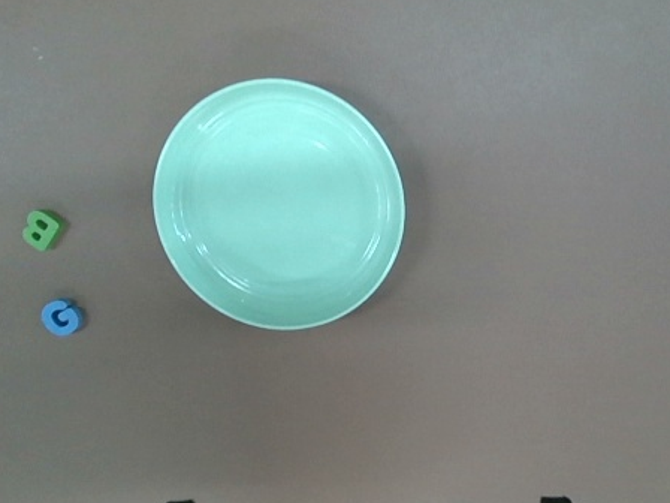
Operator: Grasp planning: width of the green plate, in centimeters? No need to be exact.
Robot: Roughly 20cm
